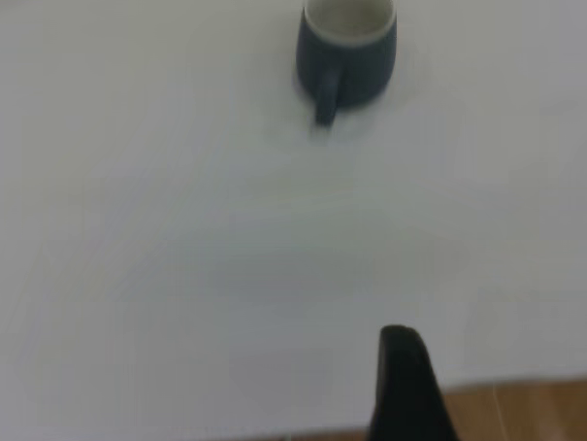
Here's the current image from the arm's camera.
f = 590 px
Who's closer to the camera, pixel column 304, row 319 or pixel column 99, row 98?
Pixel column 304, row 319.
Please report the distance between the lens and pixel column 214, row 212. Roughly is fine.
~518 mm.
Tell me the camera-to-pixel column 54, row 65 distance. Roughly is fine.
~595 mm.
